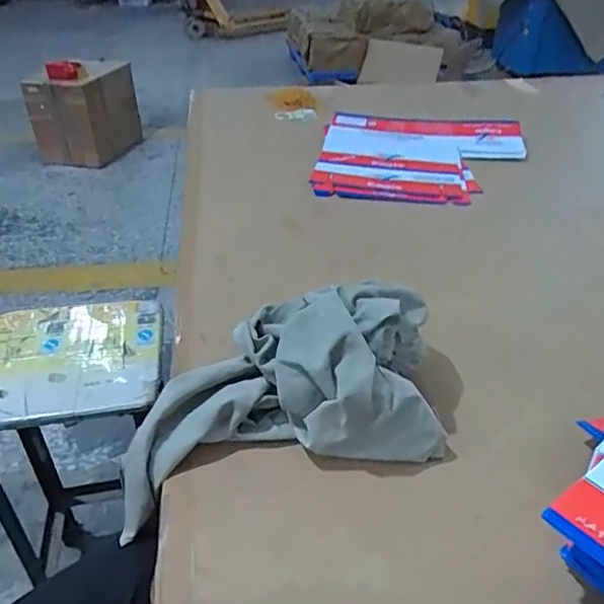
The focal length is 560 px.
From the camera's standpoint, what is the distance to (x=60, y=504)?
1074mm

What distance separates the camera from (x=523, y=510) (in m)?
0.437

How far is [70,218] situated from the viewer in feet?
7.102

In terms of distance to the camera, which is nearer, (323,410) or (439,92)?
(323,410)

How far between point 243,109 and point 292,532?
0.967 meters

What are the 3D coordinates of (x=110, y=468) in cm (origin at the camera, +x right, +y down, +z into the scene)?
(-44.2, 38.6, 130.3)

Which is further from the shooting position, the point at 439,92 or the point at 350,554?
the point at 439,92

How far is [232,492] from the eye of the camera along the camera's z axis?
17.48 inches

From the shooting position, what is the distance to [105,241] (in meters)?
2.096

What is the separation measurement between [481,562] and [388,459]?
10.0cm

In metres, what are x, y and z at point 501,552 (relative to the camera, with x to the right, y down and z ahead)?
(0.143, 0.180, 0.403)

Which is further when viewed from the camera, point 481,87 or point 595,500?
point 481,87

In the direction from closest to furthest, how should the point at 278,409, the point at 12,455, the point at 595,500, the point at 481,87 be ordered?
the point at 595,500 < the point at 278,409 < the point at 481,87 < the point at 12,455

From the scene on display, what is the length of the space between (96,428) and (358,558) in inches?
42.76

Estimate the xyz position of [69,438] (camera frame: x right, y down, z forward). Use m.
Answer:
(-0.553, 0.324, 1.338)

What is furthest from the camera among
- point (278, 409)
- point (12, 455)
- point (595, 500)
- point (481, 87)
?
point (12, 455)

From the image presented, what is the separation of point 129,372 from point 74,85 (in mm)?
2036

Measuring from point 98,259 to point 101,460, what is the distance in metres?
0.951

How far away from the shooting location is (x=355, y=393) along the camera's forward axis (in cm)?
42.4

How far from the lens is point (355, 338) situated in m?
0.428

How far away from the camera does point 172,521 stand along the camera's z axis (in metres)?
0.421

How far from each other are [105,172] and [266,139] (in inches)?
62.68

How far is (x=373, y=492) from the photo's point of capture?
0.439 meters
